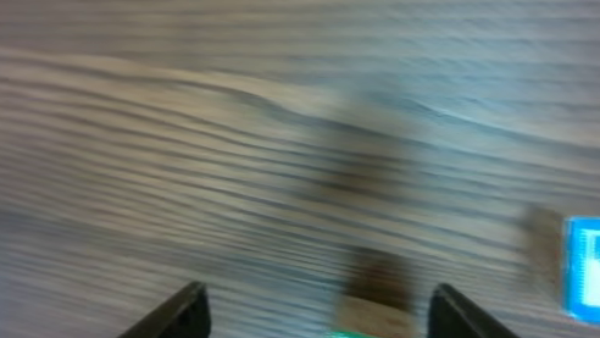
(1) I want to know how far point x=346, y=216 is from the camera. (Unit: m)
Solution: 0.155 m or so.
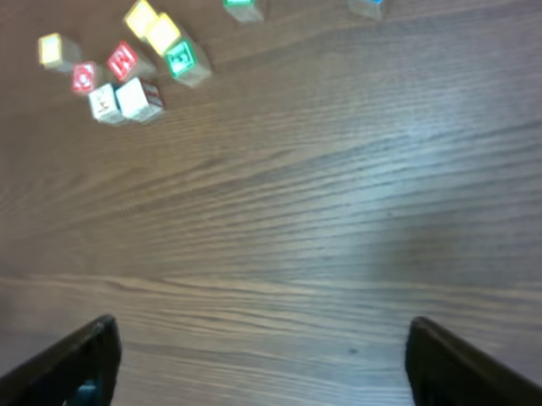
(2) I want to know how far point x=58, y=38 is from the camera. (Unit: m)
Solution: 0.394 m or so.
